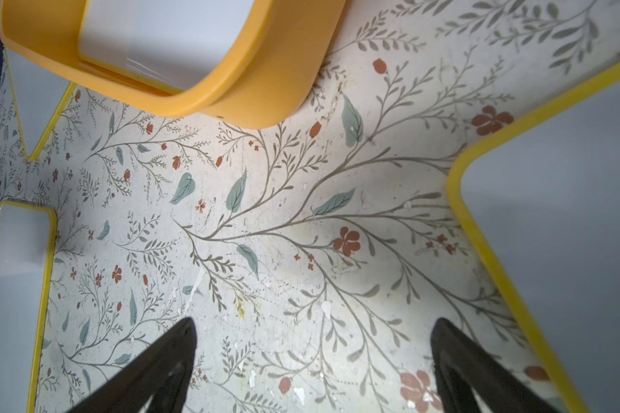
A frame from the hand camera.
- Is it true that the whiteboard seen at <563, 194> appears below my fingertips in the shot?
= no
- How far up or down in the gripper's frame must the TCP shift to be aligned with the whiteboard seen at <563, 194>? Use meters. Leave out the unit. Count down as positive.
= -0.044
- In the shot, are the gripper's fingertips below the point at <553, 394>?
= no
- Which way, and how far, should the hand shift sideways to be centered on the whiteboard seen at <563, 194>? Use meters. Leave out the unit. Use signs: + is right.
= +0.104
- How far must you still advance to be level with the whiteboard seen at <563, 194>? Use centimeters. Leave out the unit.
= 2.9
